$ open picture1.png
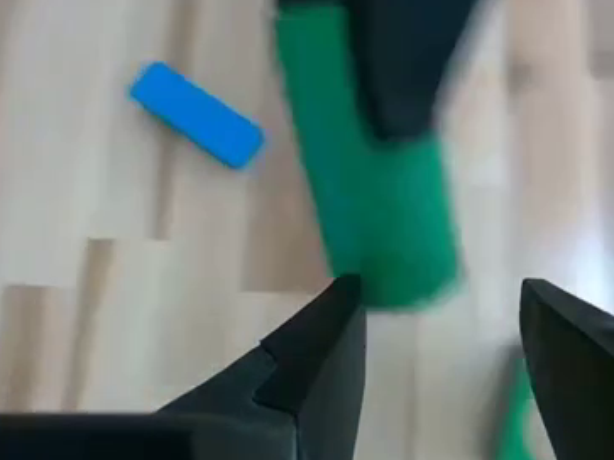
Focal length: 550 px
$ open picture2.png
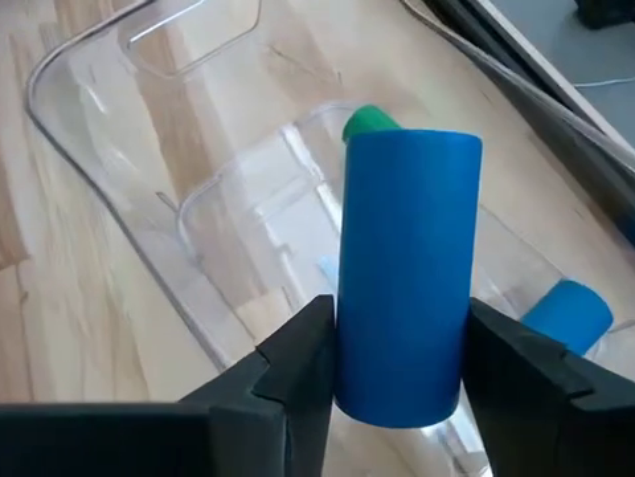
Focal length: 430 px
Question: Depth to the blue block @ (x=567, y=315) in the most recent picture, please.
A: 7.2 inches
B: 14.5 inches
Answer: A

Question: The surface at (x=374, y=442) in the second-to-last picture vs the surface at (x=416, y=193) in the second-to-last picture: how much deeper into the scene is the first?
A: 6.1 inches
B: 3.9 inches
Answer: A

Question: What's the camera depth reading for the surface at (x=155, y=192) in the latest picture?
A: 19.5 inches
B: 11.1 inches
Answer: B

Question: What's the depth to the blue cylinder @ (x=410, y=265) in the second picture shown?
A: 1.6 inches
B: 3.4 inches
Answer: B

